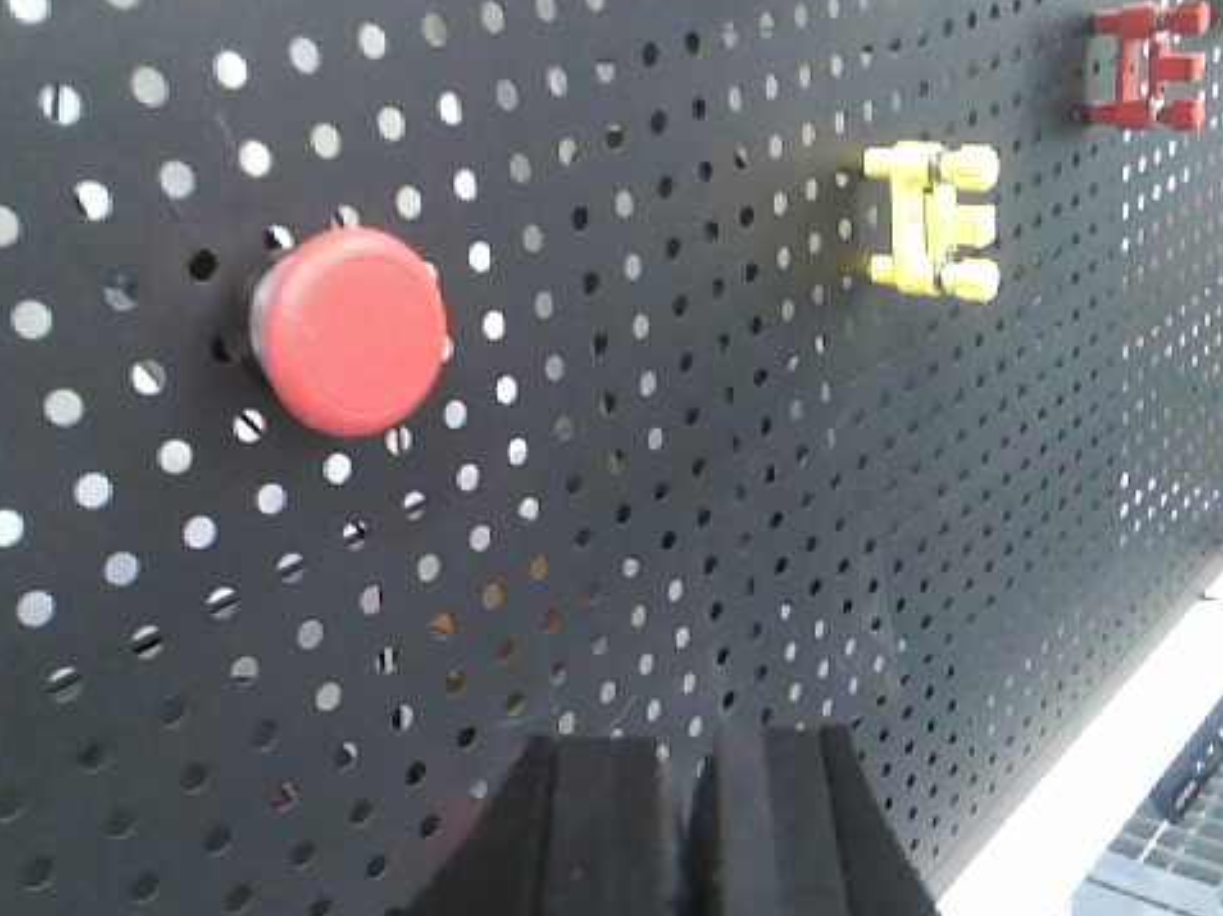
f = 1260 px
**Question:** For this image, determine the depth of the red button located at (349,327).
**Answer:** 233mm.

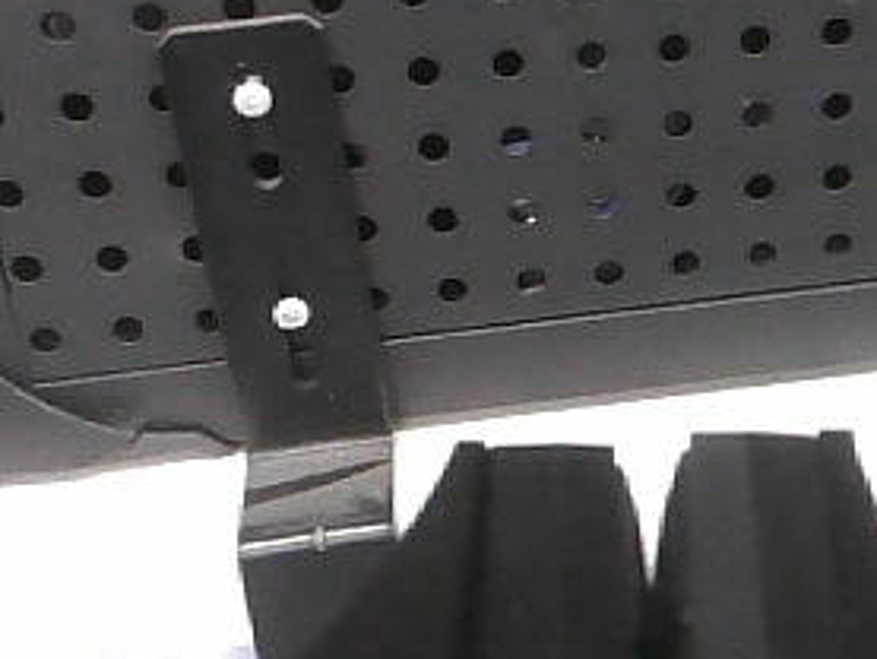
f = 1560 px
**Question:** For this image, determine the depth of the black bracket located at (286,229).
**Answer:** 304mm.

